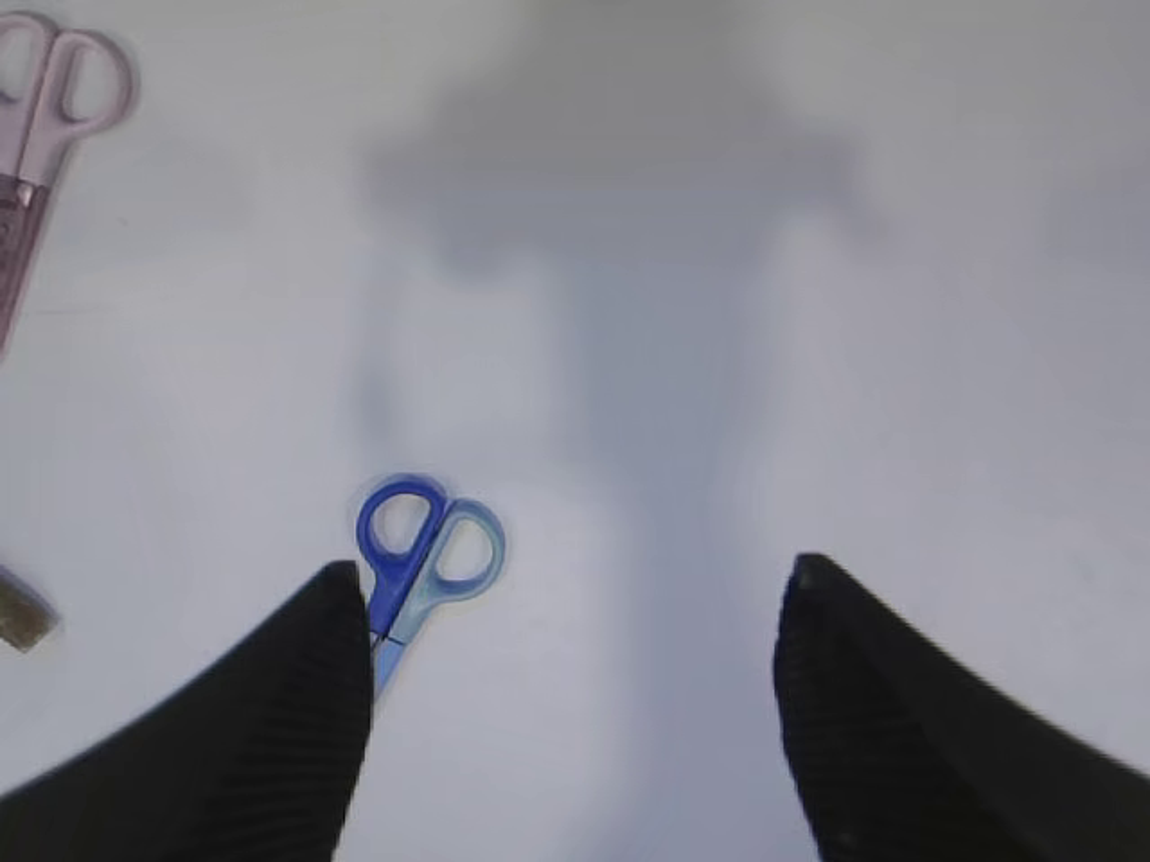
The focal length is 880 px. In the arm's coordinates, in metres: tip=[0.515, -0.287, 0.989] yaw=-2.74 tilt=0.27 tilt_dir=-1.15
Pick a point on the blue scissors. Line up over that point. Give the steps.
Blue scissors: pixel (414, 588)
Where the gripper would land: (561, 384)
Error right in the picture ~ -0.052 m
Error up in the picture ~ -0.072 m
Picture right, in the arm's axes = (cos(yaw), sin(yaw)) = (cos(-2.74), sin(-2.74)) = (-0.920, -0.391)
Picture up, in the arm's axes = (-sin(yaw), cos(yaw)) = (0.391, -0.920)
Move = error right * picture right + error up * picture up = -0.052 * (-0.920, -0.391) + (-0.072) * (0.391, -0.920) = (0.020, 0.087) m
New position = tip + move = (0.515, -0.287) + (0.020, 0.087) = (0.535, -0.200) m
Length of the move = sqrt(0.020**2 + 0.087**2) = 0.089 m
Lined up before moving (within 0.02 m)? 0.089 >= 0.02, so no
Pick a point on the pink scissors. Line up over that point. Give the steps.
Pink scissors: pixel (38, 126)
Where the gripper would land: (561, 384)
Error right in the picture ~ -0.178 m
Error up in the picture ~ 0.088 m
Picture right, in the arm's axes = (cos(yaw), sin(yaw)) = (cos(-2.74), sin(-2.74)) = (-0.920, -0.391)
Picture up, in the arm's axes = (-sin(yaw), cos(yaw)) = (0.391, -0.920)
Move = error right * picture right + error up * picture up = -0.178 * (-0.920, -0.391) + 0.088 * (0.391, -0.920) = (0.198, -0.011) m
New position = tip + move = (0.515, -0.287) + (0.198, -0.011) = (0.713, -0.298) m
Length of the move = sqrt(0.198**2 + (-0.011)**2) = 0.198 m
Lined up before moving (within 0.02 m)? 0.198 >= 0.02, so no
